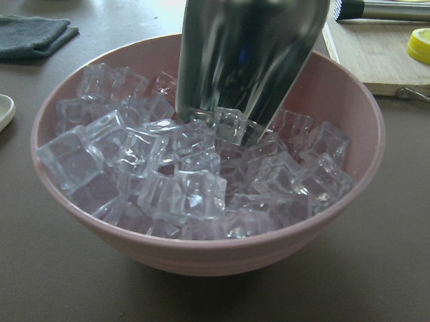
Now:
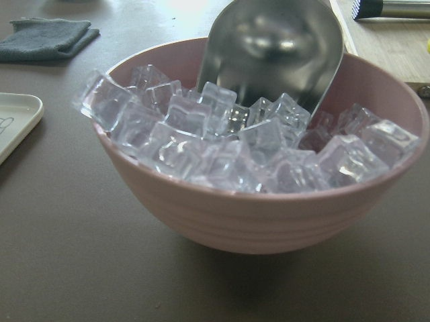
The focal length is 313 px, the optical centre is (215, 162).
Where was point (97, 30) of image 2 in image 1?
[76, 29]
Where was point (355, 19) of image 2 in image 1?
[337, 20]
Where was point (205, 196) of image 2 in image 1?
moved
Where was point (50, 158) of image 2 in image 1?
[19, 160]
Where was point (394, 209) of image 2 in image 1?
[367, 212]
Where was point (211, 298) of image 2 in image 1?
[178, 306]
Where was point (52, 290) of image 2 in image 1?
[12, 298]
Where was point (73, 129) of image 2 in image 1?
hidden
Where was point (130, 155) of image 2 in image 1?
moved
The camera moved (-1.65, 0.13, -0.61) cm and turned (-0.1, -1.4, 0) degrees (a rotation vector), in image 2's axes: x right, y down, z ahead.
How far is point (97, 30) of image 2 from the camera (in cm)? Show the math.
In image 1: (76, 29)
Lens distortion: small
Corrected for the turn = (76, 29) rotated by (0.1, 1.4, 0) degrees = (85, 30)
Shift in x = 85 - 97 = -12 px
Pixels from centre = 85 - 215 = -130 px
Depth = (focal length · move right - pixels from centre · move ahead) / shift = (313 · (-1.65) - (-130) · (-0.61)) / (-12) = (-516.45 - 79.3) / (-12) = -595.75 / (-12) = 49.6 cm
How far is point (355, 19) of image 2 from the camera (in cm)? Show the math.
In image 1: (337, 20)
Lens distortion: small
Corrected for the turn = (337, 20) rotated by (0.1, 1.4, 0) degrees = (346, 18)
Shift in x = 346 - 355 = -9 px, too small to triangulate
Depth by eye ≈ 46.6 cm
